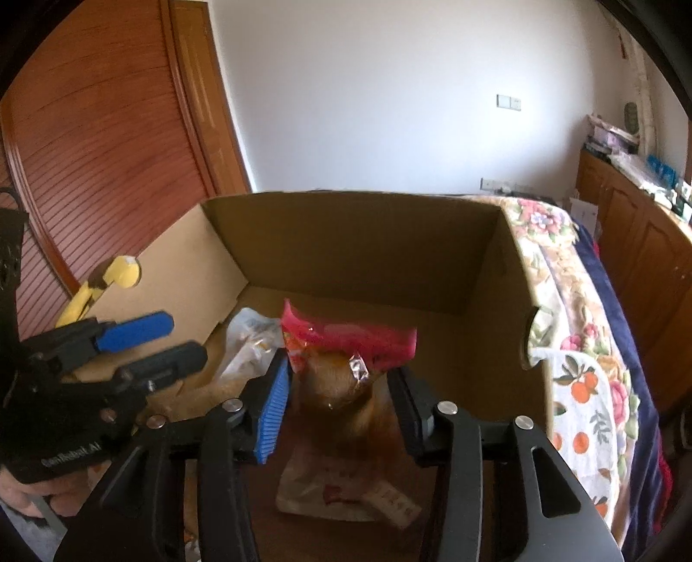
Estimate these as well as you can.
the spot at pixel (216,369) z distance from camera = 0.24 meters
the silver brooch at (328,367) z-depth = not in view
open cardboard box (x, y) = (368,242)
